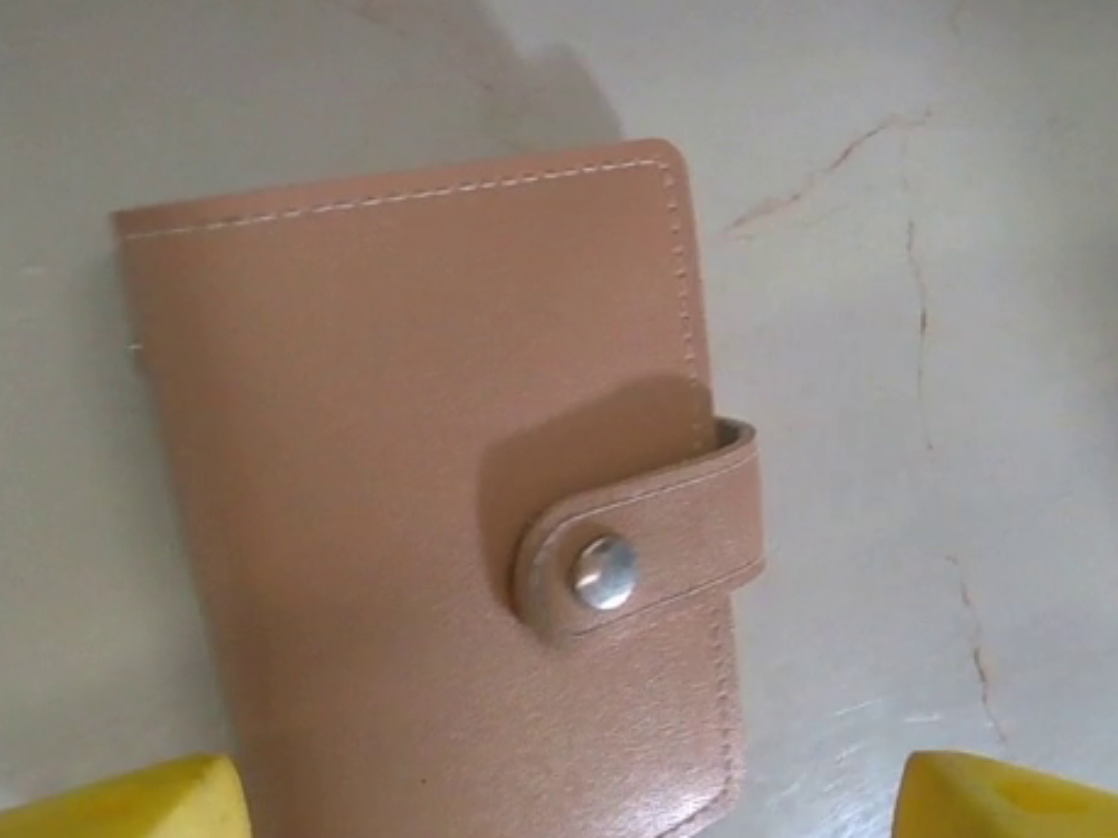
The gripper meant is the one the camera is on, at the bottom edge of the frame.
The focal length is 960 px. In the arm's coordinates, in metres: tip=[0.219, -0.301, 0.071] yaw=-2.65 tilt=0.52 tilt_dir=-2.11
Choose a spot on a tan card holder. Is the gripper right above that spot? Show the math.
Tan card holder: at (468, 495)
Where the gripper would land: (459, 681)
Gap right in the image ~ 0.002 m
Gap up in the image ~ 0.024 m
Image right, in the arm's axes = (cos(yaw), sin(yaw)) = (cos(-2.65), sin(-2.65)) = (-0.882, -0.472)
Image up, in the arm's axes = (-sin(yaw), cos(yaw)) = (0.472, -0.882)
Move = gap right * image right + gap up * image up = 0.002 * (-0.882, -0.472) + 0.024 * (0.472, -0.882) = (0.010, -0.022) m
Goal = tip + move = (0.219, -0.301) + (0.010, -0.022) = (0.229, -0.323) m
Distance to move = sqrt(0.010**2 + (-0.022)**2) = 0.024 m
Lined up (within 0.02 m)? 0.024 >= 0.02, so no
